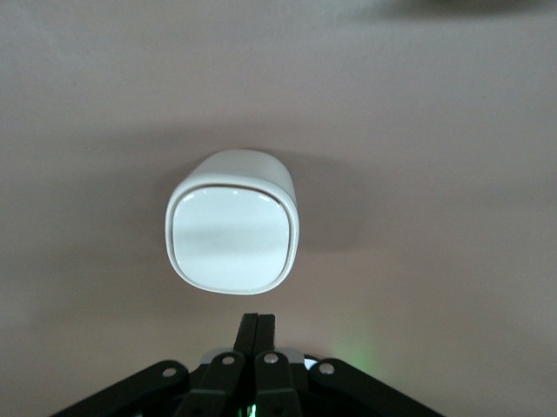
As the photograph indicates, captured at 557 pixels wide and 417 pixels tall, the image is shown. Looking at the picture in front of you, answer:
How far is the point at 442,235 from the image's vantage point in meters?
0.474

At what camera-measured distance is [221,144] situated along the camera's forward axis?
43.2 centimetres

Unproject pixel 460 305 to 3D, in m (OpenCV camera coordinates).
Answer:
(0.279, 0.151, 0.521)

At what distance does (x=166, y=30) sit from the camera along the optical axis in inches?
14.98

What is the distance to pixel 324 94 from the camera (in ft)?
1.325

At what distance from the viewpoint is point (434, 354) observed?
562mm

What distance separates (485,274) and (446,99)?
0.886 feet

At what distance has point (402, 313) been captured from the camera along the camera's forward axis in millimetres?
529

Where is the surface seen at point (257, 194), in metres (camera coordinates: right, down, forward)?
(-0.023, -0.014, 0.312)

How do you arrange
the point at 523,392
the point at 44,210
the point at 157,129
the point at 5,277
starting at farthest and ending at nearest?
the point at 523,392 > the point at 5,277 > the point at 44,210 > the point at 157,129

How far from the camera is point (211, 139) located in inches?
16.89

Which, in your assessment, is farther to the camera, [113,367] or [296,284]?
[113,367]

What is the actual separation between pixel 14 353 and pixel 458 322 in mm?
757

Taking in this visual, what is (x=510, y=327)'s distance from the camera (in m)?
0.535

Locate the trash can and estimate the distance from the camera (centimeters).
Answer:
(231, 222), 32.3 centimeters

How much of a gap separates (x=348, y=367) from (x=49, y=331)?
640 mm

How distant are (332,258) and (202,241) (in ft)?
0.739

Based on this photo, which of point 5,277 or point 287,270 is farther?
point 5,277
